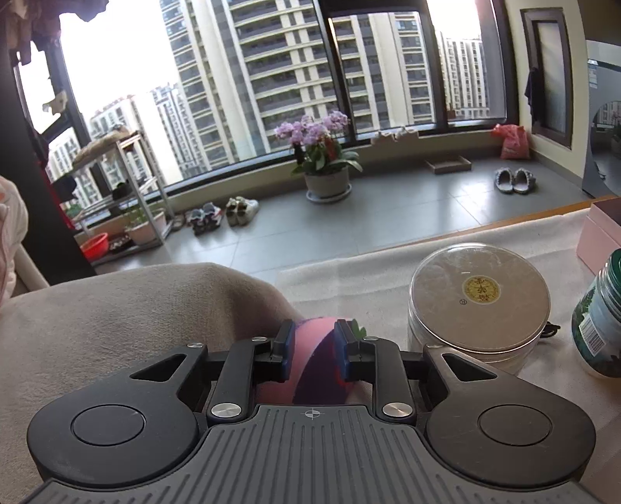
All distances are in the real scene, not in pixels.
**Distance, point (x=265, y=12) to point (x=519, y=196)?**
1.91 m

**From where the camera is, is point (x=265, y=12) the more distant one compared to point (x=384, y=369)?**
Yes

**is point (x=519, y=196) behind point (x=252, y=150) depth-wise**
No

